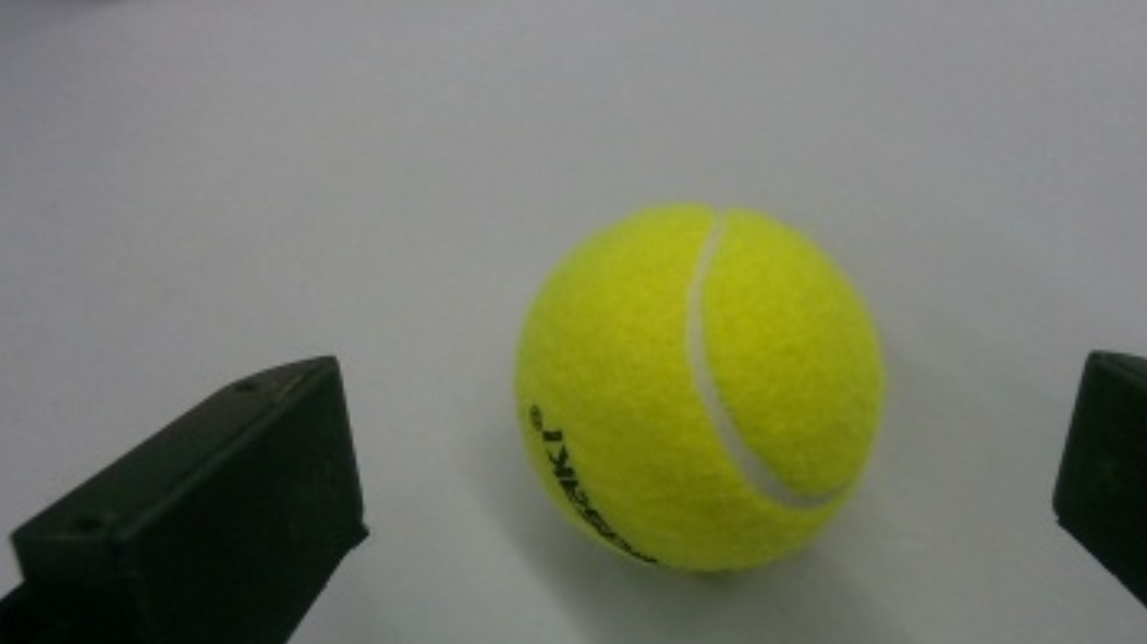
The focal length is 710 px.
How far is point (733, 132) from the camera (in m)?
0.22
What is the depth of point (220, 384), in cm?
18.3
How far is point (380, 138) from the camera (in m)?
0.23
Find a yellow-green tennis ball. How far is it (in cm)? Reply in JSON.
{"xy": [700, 384], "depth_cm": 10.3}
